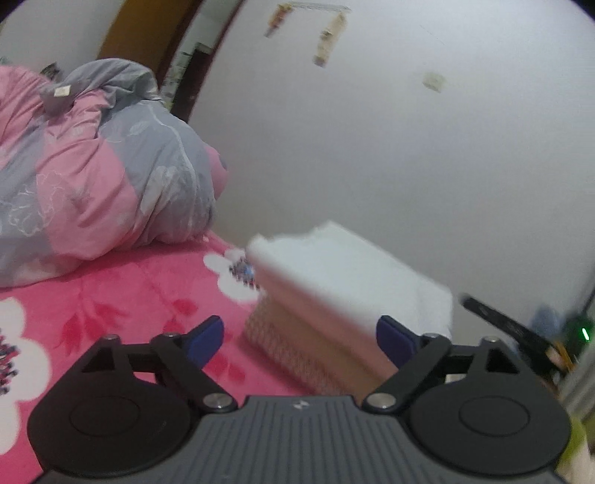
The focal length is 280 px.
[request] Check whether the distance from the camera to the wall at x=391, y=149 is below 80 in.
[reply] Yes.
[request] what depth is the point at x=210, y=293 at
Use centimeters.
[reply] 47.6 cm.
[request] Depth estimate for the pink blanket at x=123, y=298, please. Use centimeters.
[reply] 36.0 cm.
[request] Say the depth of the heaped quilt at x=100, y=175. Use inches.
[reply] 13.5 in.
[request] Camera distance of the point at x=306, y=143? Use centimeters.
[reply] 116.9 cm.
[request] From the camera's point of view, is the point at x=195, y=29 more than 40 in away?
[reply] Yes.
